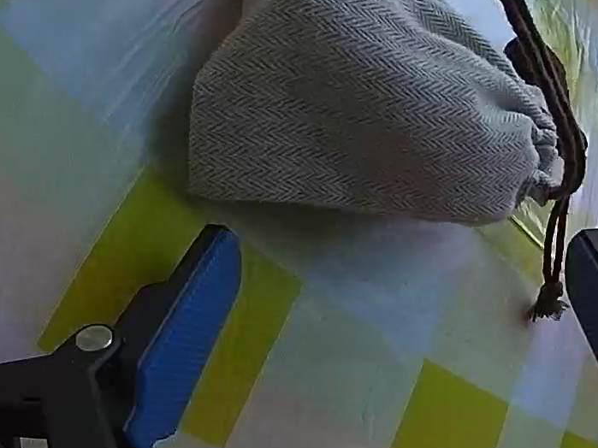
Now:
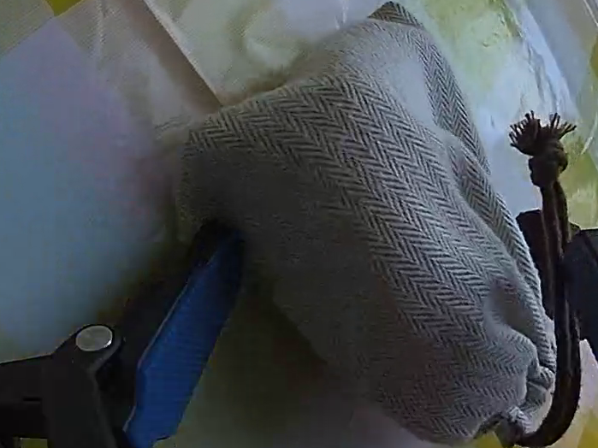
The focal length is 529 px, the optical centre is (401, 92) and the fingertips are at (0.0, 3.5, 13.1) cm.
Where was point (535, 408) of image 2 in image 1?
[551, 164]
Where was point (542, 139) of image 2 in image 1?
out of view
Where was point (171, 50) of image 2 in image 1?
out of view
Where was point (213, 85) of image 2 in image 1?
out of view
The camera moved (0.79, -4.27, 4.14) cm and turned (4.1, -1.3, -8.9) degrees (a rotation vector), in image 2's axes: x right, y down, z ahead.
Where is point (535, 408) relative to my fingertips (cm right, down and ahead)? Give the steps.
In image 1: (551, 164)
Lens distortion: too large to triangulate
Estimated depth ≈ 12.0 cm
Right of the camera ≈ 3.6 cm
Down from the camera ≈ 8.5 cm
Offset = (right, down, depth) - fingertips = (3.6, 8.5, 12.0) - (0.0, 3.5, 13.1) = (3.6, 5.0, -1.1) cm
Between the fingers? no
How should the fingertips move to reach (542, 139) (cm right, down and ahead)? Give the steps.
In image 1: out of view, so can't triangulate
Estimated depth ≈ 12.7 cm
Right of the camera = (x - centre x) * depth / focal length = (542 - 401) * 12.7 / 529 = 3.4 cm
Down from the camera = (y - centre y) * depth / focal length = (139 - 92) * 12.7 / 529 = 1.1 cm
Offset = (right, down, depth) - fingertips = (3.4, 1.1, 12.7) - (0.0, 3.5, 13.1) = (3.4, -2.4, -0.4) cm
Between the fingers? no
